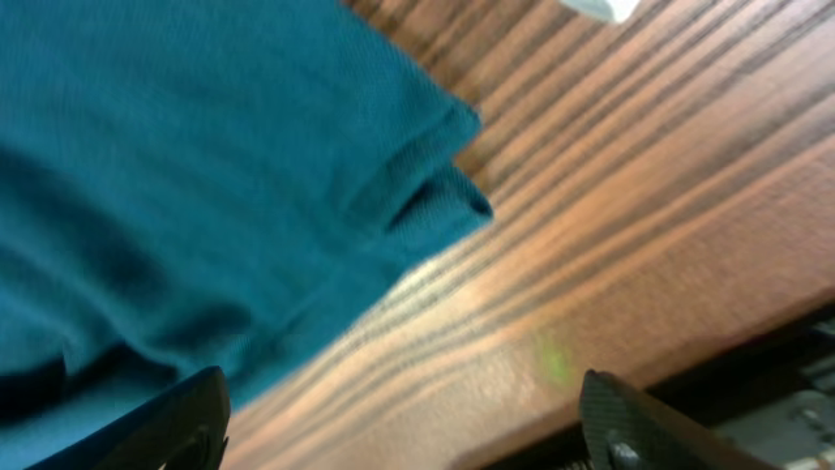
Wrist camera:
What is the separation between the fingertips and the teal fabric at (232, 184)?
7.6 centimeters
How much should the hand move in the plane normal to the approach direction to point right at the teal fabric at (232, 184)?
left 5.2 centimeters; up 3.4 centimeters
